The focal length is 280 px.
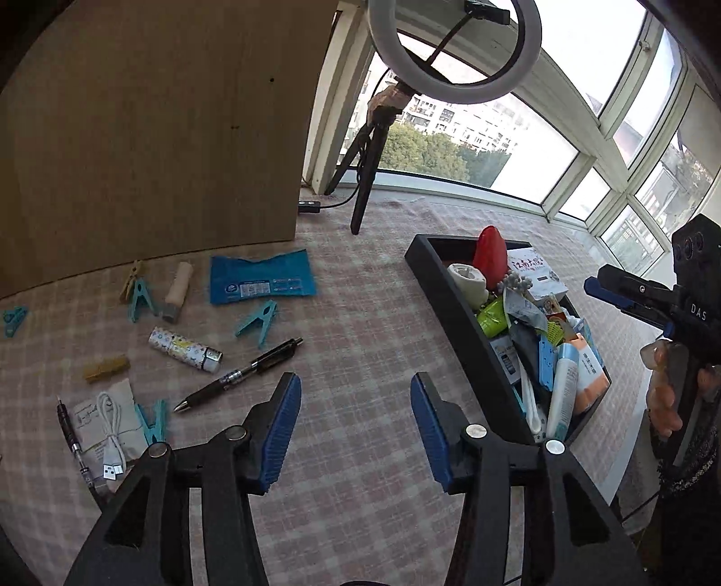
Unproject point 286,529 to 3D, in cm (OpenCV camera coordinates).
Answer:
(-5.8, 18.6, 17.0)

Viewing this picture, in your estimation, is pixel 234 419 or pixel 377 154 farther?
pixel 377 154

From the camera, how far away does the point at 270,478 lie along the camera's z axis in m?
0.07

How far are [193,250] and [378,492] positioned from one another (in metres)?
0.34

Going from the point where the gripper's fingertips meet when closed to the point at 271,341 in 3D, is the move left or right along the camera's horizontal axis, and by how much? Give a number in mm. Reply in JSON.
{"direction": "left", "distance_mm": 86}

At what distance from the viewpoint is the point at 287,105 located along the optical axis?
229mm

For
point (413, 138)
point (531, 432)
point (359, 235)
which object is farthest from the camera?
point (413, 138)

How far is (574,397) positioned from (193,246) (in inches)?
20.76

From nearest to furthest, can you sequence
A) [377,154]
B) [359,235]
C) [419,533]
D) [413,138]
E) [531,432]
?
[419,533], [531,432], [377,154], [359,235], [413,138]

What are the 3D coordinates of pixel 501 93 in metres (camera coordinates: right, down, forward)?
(0.205, -0.301, 0.265)

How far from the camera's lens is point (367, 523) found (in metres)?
0.19

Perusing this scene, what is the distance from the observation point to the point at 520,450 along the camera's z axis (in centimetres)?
6.6

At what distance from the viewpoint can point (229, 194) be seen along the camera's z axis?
0.27m

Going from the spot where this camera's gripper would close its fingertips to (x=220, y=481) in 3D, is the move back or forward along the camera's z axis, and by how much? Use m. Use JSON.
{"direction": "back", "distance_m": 0.077}

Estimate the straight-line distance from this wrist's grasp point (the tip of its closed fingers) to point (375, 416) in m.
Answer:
0.15

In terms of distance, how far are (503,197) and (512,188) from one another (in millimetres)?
57

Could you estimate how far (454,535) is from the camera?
19.6 cm

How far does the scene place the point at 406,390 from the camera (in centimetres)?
28.1

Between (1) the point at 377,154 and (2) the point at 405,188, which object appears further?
(2) the point at 405,188

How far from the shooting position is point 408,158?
515 millimetres

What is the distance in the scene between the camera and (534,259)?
44.7 centimetres

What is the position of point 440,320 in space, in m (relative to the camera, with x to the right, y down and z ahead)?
(0.109, 0.019, 0.350)

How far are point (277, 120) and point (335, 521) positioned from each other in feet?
1.28

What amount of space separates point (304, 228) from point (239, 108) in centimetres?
19.7

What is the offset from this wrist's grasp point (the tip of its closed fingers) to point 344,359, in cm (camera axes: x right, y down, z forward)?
(-1.2, 2.0, 15.2)

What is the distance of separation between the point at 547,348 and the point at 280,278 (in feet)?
1.19

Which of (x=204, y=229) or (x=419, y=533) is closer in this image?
(x=419, y=533)
